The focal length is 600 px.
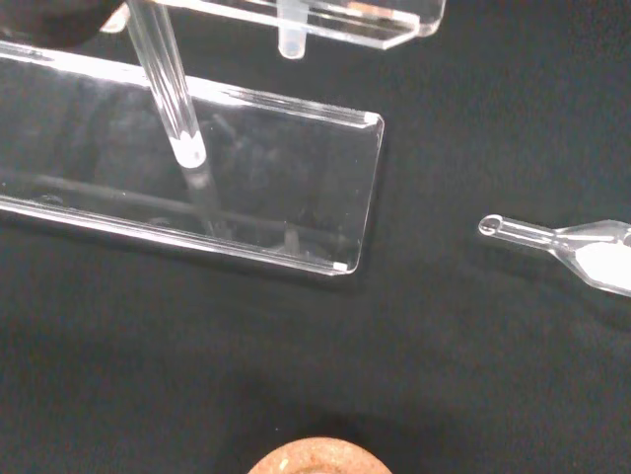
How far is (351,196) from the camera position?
32.6cm

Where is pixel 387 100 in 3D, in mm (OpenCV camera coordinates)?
(40, -80, 349)

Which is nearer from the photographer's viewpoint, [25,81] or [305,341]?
[305,341]

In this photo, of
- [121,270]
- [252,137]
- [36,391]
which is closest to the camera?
[36,391]

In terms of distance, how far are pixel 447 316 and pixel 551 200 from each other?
0.295 feet

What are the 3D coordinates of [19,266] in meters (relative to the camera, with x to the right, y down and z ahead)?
(-0.150, 0.014, 0.305)

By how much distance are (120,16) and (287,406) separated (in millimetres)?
185

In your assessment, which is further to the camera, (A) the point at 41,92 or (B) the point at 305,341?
(A) the point at 41,92

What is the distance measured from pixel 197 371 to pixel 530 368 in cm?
16.3

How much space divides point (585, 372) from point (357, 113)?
181 millimetres

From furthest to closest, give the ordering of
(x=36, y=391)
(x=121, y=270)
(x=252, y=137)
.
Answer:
(x=252, y=137), (x=121, y=270), (x=36, y=391)

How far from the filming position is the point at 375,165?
33.3 centimetres

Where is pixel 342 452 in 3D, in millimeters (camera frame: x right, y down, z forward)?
(10, 90, 255)

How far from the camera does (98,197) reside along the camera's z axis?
31.8 cm

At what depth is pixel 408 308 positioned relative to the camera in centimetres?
30.7

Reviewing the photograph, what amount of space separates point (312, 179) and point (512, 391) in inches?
5.84

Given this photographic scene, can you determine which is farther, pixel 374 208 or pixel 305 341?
pixel 374 208

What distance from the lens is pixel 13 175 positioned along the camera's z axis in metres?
0.320

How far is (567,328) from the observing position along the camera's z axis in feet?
1.008

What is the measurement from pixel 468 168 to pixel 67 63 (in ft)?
0.768

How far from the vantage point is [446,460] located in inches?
11.12

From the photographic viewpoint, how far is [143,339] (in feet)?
0.967

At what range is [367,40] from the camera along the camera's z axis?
155mm
